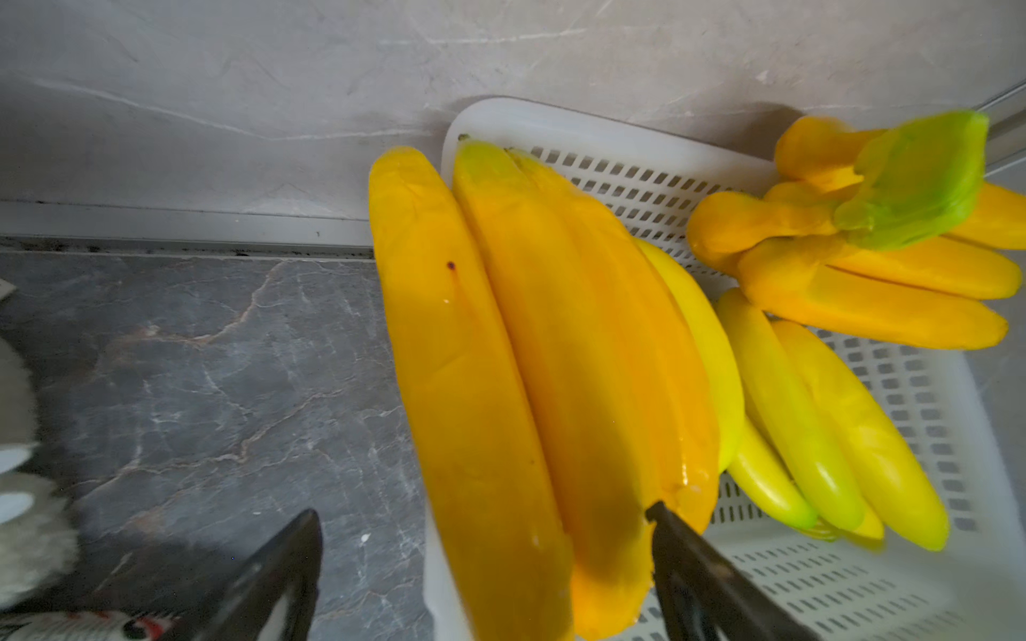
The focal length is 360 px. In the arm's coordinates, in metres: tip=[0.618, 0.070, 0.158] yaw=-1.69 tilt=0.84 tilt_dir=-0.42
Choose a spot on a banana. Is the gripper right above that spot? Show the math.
Banana: at (465, 399)
Where the gripper would land: (496, 525)
Gap right in the picture ≈ -0.013 m
Gap up in the picture ≈ 0.030 m
Picture right, in the arm's axes = (cos(yaw), sin(yaw)) = (cos(-1.69), sin(-1.69)) = (-0.119, -0.993)
Picture up, in the arm's axes = (-sin(yaw), cos(yaw)) = (0.993, -0.119)
Move = gap right * picture right + gap up * picture up = -0.013 * (-0.119, -0.993) + 0.030 * (0.993, -0.119) = (0.031, 0.009) m
Goal = tip + move = (0.618, 0.070) + (0.031, 0.009) = (0.649, 0.079) m
Length of the move = sqrt(0.031^2 + 0.009^2) = 0.032 m
Lined up (within 0.02 m)? 0.032 >= 0.02, so no
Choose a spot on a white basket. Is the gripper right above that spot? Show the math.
White basket: at (903, 593)
Where the gripper would land: (496, 525)
Gap right in the picture ≈ 0.302 m
Gap up in the picture ≈ -0.060 m
Picture right, in the arm's axes = (cos(yaw), sin(yaw)) = (cos(-1.69), sin(-1.69)) = (-0.119, -0.993)
Picture up, in the arm's axes = (-sin(yaw), cos(yaw)) = (0.993, -0.119)
Move = gap right * picture right + gap up * picture up = 0.302 * (-0.119, -0.993) + (-0.060) * (0.993, -0.119) = (-0.096, -0.293) m
Goal = tip + move = (0.618, 0.070) + (-0.096, -0.293) = (0.522, -0.223) m
Length of the move = sqrt((-0.096)^2 + (-0.293)^2) = 0.308 m
Lined up (within 0.02 m)? 0.308 >= 0.02, so no
